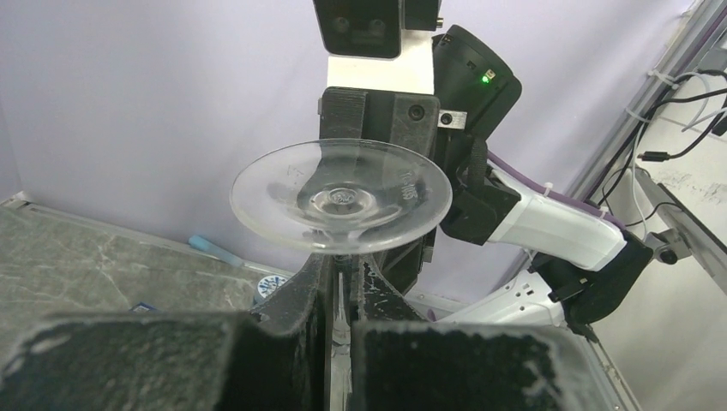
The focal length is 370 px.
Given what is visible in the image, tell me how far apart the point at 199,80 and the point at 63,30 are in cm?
21.3

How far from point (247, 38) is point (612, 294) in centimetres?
59.8

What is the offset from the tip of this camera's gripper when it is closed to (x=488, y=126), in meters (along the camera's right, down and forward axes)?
(0.101, -0.079, 0.130)

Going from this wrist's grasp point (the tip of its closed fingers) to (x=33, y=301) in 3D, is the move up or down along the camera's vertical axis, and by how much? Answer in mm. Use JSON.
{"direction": "down", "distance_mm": 123}

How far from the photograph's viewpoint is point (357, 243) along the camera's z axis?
102 millimetres

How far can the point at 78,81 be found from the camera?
0.607 metres

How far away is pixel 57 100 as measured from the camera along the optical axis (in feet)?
2.057

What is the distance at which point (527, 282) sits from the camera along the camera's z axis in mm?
470

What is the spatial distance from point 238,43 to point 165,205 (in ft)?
1.183

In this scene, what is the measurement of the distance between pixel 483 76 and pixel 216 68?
47.3cm

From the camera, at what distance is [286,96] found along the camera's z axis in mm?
600

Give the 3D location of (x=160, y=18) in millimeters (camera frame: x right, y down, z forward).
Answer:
(-303, -284, 549)

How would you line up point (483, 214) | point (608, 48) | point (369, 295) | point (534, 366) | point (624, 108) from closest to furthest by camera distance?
point (534, 366) → point (369, 295) → point (483, 214) → point (608, 48) → point (624, 108)

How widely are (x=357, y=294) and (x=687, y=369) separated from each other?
1.008m

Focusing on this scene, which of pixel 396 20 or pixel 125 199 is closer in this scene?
pixel 396 20

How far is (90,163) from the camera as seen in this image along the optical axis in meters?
0.688

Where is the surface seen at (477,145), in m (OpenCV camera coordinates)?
(0.087, -0.047, 0.280)

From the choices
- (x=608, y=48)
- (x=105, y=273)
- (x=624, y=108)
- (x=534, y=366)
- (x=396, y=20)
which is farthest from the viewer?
(x=105, y=273)

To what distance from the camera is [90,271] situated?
2.024 ft

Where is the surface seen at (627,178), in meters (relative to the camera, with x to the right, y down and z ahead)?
(0.446, -0.049, 0.615)

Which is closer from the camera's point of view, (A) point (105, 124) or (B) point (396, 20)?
(B) point (396, 20)

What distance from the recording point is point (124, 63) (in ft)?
1.928

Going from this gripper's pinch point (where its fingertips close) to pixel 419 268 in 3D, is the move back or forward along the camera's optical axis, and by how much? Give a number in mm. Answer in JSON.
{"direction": "forward", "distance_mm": 63}

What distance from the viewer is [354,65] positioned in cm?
19.3

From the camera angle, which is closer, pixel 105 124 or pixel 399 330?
pixel 399 330

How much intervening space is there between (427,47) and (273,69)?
44.4cm

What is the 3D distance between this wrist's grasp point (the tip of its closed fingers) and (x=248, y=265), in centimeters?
64.0
